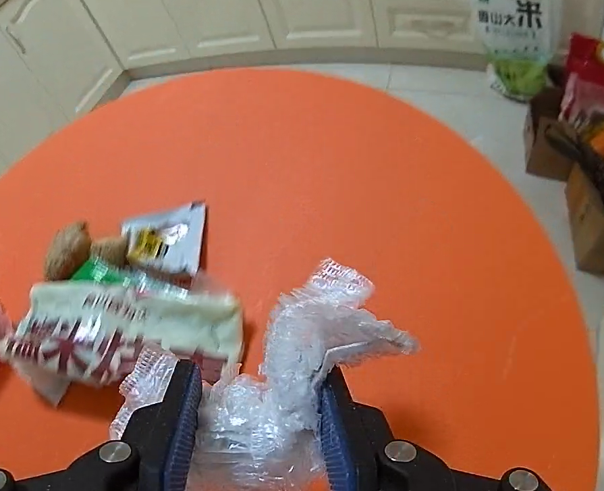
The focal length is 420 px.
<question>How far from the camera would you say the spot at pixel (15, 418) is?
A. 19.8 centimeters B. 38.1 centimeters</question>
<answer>A</answer>
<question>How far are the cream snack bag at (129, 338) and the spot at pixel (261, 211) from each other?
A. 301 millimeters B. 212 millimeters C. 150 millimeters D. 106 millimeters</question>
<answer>D</answer>
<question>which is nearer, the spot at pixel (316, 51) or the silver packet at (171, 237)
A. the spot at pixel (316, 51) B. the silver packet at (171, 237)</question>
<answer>B</answer>
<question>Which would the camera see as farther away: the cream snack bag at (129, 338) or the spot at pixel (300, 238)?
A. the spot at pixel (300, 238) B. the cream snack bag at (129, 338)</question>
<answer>A</answer>
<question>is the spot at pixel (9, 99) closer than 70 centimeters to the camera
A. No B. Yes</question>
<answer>A</answer>
